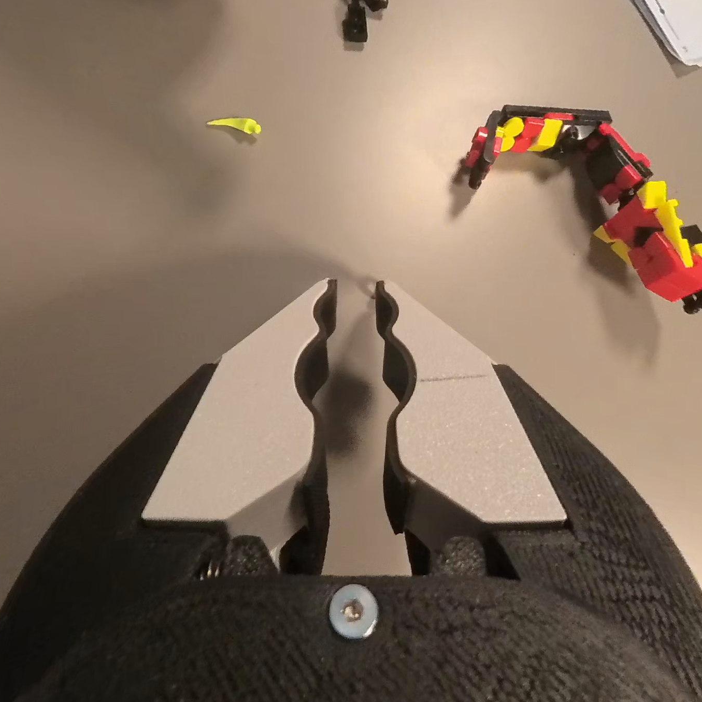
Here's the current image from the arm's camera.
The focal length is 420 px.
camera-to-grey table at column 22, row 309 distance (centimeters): 14.5
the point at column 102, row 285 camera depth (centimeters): 14.9
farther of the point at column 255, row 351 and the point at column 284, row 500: point at column 255, row 351
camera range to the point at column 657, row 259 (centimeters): 15.3
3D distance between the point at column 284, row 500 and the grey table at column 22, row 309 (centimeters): 13.2
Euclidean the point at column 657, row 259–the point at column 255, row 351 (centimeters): 15.2
